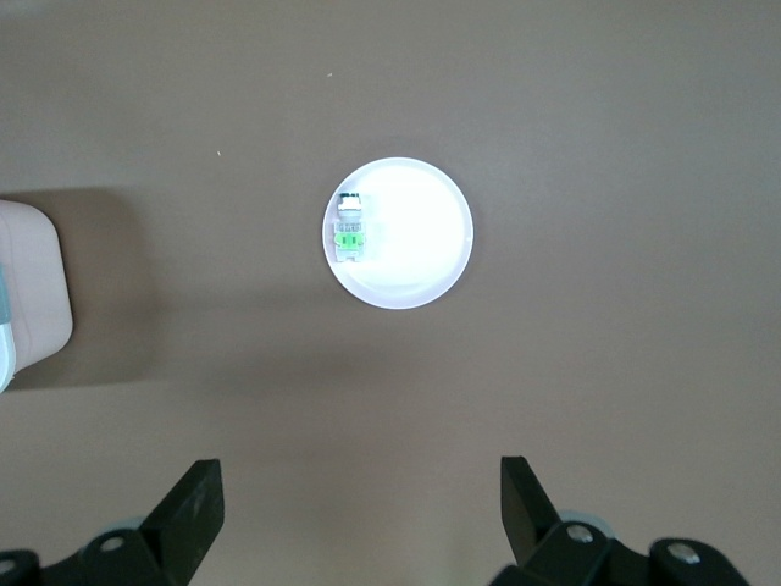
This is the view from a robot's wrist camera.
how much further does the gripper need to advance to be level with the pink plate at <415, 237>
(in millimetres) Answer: Counting only the direction the gripper points, the pink plate at <415, 237> is ahead of the jaw tips by 440 mm.
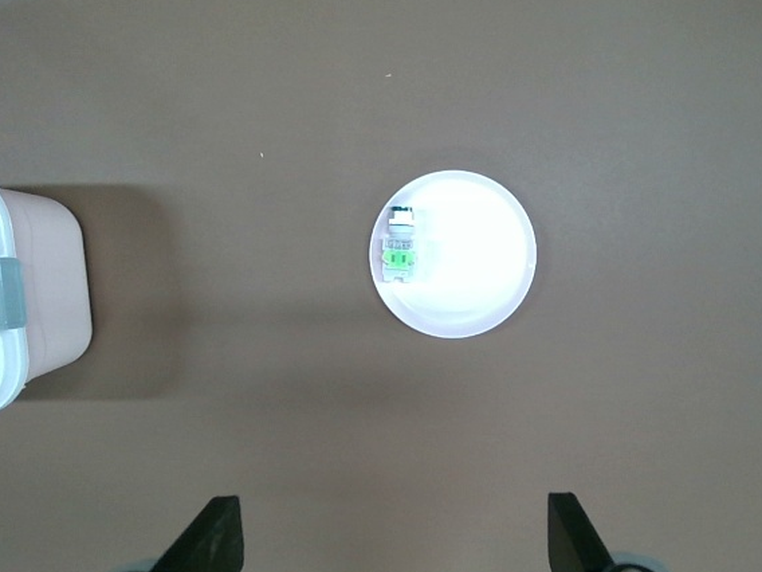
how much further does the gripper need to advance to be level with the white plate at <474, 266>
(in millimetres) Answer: Counting only the direction the gripper points, the white plate at <474, 266> is ahead of the jaw tips by 433 mm.
